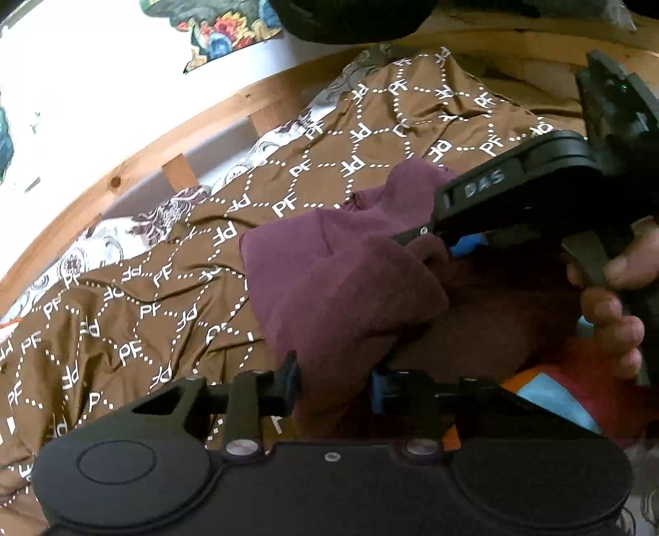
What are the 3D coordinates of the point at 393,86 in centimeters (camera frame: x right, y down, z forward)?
(8.5, -28.6, 37.2)

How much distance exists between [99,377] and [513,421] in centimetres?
36.9

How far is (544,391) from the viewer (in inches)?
4.79

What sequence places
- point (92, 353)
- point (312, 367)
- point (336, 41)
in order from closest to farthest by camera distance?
point (312, 367), point (92, 353), point (336, 41)

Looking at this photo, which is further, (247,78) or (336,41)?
(247,78)

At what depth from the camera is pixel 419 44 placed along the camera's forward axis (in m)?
0.48

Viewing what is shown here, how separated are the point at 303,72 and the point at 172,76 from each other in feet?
0.86

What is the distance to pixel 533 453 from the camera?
0.05 metres

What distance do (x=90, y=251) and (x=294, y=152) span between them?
0.37 metres

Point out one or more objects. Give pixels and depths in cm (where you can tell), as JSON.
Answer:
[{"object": "maroon garment", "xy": [338, 280]}, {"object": "wooden bed rail", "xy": [136, 165], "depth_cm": 42.7}, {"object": "brown bedspread", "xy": [136, 313], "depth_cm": 32.6}]

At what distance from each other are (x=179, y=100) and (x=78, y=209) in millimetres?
282

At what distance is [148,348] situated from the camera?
288 mm

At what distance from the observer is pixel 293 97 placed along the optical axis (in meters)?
0.52

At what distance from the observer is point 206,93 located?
48.7 cm

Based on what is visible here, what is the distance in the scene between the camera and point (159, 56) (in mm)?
397

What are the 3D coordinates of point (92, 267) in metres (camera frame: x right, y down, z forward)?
(-0.379, -0.028, 0.371)

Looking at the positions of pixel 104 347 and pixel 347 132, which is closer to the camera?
pixel 104 347

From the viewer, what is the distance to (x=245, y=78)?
0.51 metres
